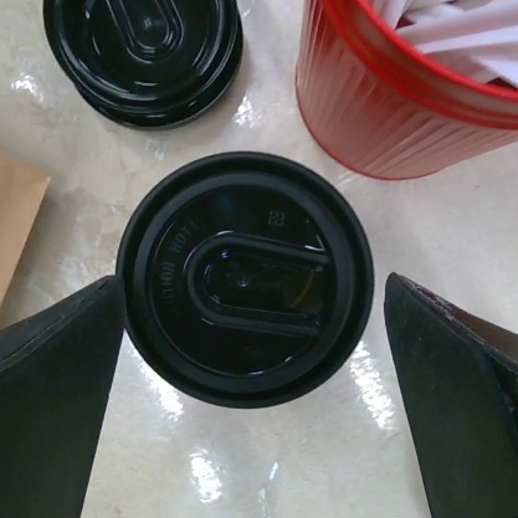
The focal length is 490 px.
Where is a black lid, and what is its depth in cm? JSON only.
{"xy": [244, 266], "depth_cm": 15.9}
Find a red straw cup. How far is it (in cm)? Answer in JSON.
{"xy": [390, 113], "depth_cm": 14.9}
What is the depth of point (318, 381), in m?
0.163
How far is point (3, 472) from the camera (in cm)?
7.8
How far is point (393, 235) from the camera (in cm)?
26.1
